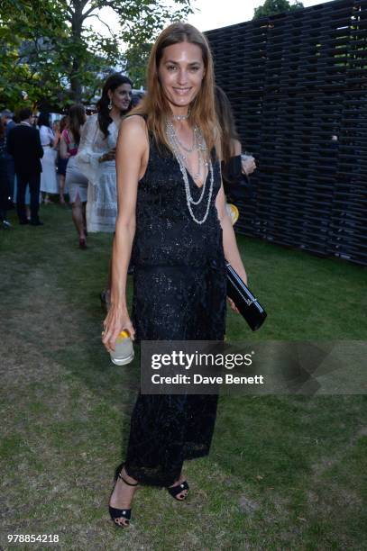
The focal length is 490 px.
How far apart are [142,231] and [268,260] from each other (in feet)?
17.4

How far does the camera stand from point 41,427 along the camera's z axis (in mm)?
3010

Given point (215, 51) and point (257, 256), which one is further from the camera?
point (215, 51)

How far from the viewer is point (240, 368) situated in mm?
3965

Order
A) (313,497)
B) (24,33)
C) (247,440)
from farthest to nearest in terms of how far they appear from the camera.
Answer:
(24,33)
(247,440)
(313,497)

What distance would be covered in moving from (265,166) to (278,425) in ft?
18.8

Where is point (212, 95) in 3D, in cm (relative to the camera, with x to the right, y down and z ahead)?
(13, -80, 220)

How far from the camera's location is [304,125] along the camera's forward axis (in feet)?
24.5

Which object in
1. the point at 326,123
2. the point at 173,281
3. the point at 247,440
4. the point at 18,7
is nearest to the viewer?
the point at 173,281

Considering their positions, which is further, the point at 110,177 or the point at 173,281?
the point at 110,177

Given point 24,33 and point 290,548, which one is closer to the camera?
point 290,548

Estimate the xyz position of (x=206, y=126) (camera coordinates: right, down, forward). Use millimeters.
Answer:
(105, -670, 2209)

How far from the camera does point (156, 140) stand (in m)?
1.97

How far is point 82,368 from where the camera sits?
12.4ft

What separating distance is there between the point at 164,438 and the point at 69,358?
78.8 inches

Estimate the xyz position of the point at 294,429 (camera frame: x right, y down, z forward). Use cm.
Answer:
(70, 98, 312)

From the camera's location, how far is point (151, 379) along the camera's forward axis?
211cm

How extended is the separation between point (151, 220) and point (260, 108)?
6.84m

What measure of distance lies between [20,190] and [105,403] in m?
6.80

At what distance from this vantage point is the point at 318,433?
309 centimetres

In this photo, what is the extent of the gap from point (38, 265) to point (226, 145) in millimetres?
3638

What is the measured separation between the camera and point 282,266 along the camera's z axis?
22.6ft

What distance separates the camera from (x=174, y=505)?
243 cm
